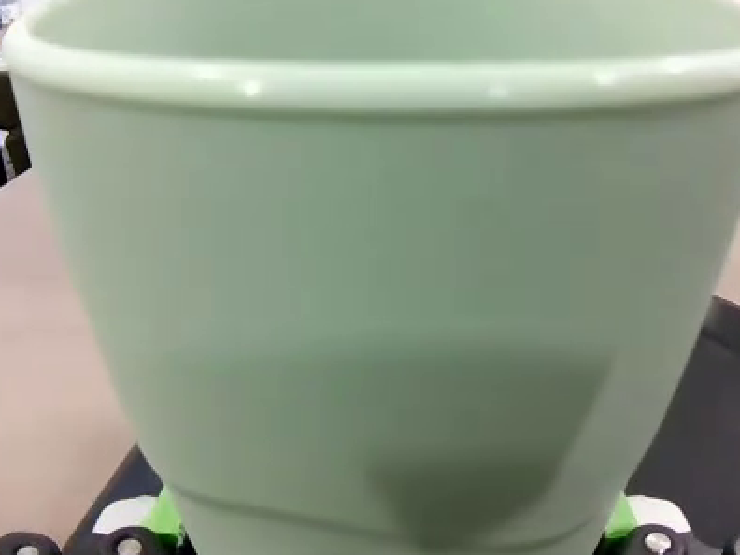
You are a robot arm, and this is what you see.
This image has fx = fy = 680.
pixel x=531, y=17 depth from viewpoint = 10.9 centimeters
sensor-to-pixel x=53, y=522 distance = 22.8 centimeters
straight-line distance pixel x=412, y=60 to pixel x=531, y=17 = 2.4 centimeters
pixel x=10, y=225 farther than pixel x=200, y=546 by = 36.2 centimeters
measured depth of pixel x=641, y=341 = 6.0 centimeters
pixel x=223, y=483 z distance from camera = 7.2 centimeters
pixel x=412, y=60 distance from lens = 12.0 centimeters
